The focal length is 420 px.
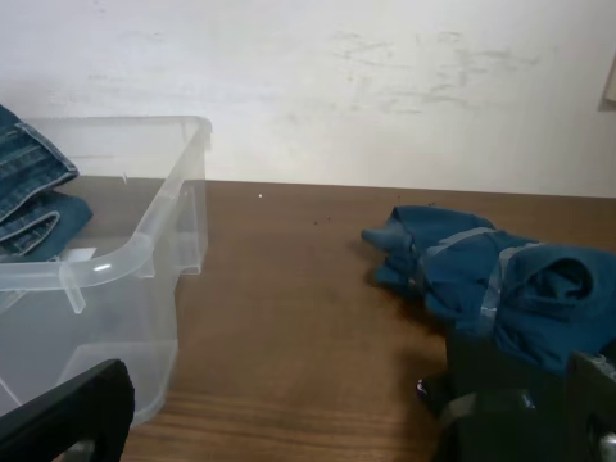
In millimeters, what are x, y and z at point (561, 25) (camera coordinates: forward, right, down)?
(498, 316, -257)

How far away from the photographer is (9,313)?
0.724 feet

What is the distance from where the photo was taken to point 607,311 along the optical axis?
283 mm

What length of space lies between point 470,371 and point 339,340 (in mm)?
125

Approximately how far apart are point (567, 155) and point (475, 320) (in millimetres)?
405

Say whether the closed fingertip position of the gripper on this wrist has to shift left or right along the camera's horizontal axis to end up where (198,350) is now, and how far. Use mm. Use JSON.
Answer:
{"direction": "left", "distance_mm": 92}

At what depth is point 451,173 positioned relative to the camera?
0.607 m

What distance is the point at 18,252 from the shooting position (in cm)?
35.2

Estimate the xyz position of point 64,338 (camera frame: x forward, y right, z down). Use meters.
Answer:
(0.234, -0.133, 0.059)

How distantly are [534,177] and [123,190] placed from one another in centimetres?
54.9

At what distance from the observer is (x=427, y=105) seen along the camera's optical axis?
56.3 centimetres

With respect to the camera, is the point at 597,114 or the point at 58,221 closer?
the point at 58,221

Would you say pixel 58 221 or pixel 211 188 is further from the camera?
pixel 211 188

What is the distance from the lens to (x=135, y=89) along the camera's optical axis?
59.1 cm

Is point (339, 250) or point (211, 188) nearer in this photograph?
point (339, 250)

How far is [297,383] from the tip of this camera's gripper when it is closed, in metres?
0.228

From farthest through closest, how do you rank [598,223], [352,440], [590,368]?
[598,223] > [352,440] > [590,368]

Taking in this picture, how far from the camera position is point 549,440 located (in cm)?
19.6

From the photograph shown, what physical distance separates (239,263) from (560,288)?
299 millimetres

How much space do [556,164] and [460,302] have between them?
39.3 cm

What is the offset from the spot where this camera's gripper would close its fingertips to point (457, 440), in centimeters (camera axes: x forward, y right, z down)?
(12.0, 7.4, 7.6)

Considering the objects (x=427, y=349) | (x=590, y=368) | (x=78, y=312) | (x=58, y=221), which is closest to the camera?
(x=590, y=368)

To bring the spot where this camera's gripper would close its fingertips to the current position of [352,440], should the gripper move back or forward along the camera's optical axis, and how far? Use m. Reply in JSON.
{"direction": "forward", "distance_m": 0.173}

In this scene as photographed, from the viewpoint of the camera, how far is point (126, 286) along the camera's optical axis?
0.728 ft

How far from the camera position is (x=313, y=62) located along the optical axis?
1.804 feet

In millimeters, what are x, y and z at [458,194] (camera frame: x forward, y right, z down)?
(606, 224, -54)

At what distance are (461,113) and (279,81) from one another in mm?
254
